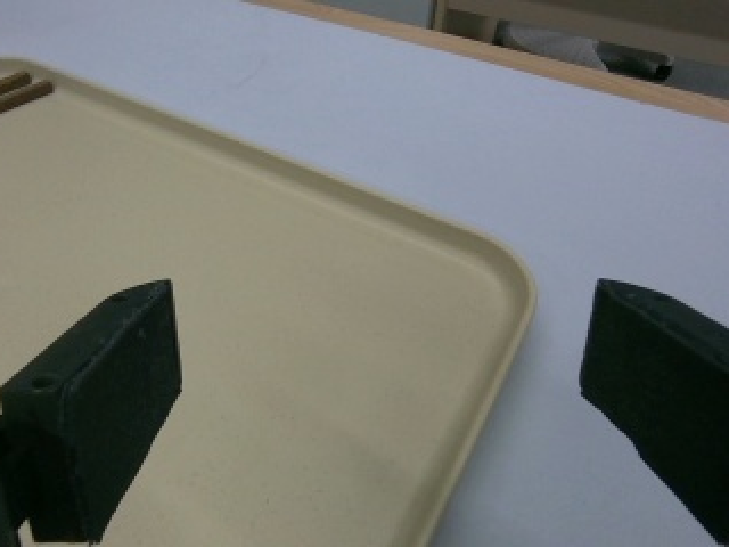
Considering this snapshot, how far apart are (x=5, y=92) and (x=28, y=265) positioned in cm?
17.4

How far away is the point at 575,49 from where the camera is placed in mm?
1661

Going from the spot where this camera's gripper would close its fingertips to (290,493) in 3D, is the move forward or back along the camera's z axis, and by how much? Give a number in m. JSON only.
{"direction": "forward", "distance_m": 0.032}

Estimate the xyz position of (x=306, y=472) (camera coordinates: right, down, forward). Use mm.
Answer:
(-18, 60, 149)

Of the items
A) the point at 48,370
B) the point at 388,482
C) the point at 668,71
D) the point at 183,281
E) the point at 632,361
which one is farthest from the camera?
the point at 668,71

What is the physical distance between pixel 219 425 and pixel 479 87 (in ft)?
0.951

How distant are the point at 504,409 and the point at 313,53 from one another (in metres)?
0.309

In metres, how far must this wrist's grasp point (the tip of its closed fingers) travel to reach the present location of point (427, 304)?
0.090

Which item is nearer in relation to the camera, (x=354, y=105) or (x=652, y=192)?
(x=652, y=192)

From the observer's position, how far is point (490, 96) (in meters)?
0.338

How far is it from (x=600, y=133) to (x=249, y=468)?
0.927ft

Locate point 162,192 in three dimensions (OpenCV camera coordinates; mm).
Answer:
(-101, -40, 241)

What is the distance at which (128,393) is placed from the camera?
0.073 m

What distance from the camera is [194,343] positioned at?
0.590ft

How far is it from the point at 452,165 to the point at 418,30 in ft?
0.842

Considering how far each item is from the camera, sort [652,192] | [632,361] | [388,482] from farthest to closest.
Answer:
[652,192], [388,482], [632,361]

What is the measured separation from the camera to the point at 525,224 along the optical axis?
24.4cm

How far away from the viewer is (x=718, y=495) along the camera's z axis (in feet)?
0.239

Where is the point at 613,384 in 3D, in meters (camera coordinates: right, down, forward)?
(0.046, 0.020, 0.093)

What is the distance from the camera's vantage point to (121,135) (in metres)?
0.276

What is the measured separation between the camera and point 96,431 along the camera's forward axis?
64mm

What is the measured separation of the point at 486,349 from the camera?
185 mm

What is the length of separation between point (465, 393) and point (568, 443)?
3.5 centimetres

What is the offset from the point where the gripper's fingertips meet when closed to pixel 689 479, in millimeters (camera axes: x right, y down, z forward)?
(47, 25, -35)

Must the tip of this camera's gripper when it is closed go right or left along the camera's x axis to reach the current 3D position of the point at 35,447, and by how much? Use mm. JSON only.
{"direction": "left", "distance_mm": 44}

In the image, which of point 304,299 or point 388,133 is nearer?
point 304,299

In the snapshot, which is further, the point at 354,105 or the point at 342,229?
the point at 354,105
